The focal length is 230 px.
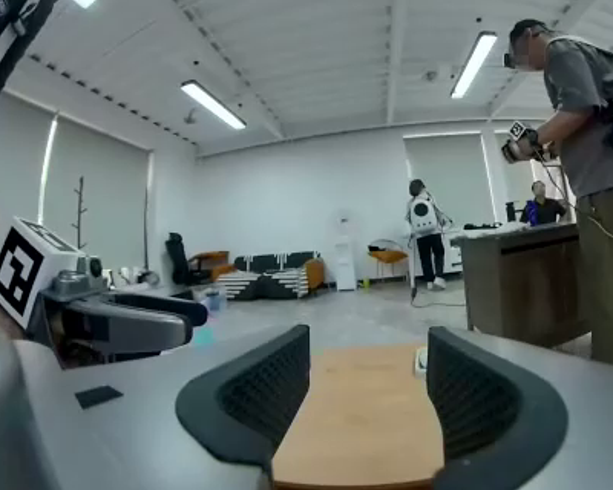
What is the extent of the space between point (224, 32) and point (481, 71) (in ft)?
10.065

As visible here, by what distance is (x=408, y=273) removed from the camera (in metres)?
3.350

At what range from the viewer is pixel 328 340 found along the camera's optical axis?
6.055 ft

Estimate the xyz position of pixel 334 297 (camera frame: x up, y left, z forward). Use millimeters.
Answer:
(-720, -367, 3123)

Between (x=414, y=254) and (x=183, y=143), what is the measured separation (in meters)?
4.333

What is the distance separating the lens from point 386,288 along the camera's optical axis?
3.139 metres

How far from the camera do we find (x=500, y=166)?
2855 millimetres

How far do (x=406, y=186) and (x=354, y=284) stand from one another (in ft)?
5.818

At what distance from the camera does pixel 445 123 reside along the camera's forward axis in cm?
313.6

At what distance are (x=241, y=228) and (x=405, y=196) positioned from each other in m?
2.843

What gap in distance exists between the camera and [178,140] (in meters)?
3.771

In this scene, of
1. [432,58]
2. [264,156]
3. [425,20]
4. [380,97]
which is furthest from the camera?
[264,156]

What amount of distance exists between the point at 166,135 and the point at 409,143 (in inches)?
162.18

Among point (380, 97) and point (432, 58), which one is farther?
point (380, 97)

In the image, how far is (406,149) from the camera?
335.1 centimetres

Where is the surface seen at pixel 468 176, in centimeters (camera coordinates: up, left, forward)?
(110.6, -265.9, 309.2)

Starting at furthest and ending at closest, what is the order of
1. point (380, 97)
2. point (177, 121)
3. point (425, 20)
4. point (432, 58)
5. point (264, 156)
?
1. point (264, 156)
2. point (177, 121)
3. point (380, 97)
4. point (432, 58)
5. point (425, 20)

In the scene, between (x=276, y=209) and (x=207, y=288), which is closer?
(x=207, y=288)

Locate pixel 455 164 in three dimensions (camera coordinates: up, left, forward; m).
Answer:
(1.326, -2.457, 3.142)

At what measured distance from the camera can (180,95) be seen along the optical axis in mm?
2615

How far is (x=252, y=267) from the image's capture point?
159.06 inches

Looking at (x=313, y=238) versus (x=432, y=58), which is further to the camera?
(x=313, y=238)

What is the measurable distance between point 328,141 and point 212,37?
94.08 inches
